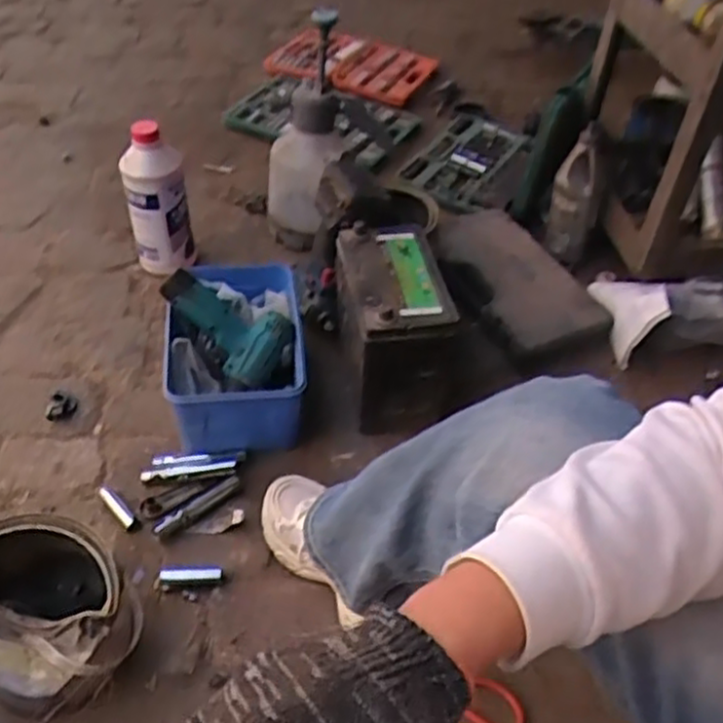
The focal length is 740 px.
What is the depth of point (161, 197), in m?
1.066
